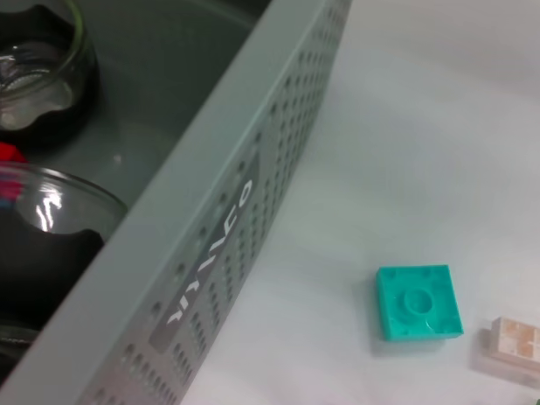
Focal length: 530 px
The camera depth at the spot at (270,22) is one hundred seven millimetres.
The range from the camera to the spot at (242,128) is ninety-six millimetres.
The spot at (197,199) sits eighty-nine millimetres from the camera.
The camera depth at the spot at (501,186) is two hundred seventy-six millimetres.
From the camera's viewpoint, the farther of the spot at (419,126) and the spot at (435,380) is the spot at (419,126).
The distance from the spot at (197,199) to the spot at (242,128) is seventeen millimetres.
From the viewpoint of this photo, the spot at (104,20) is three hundred four millimetres away.
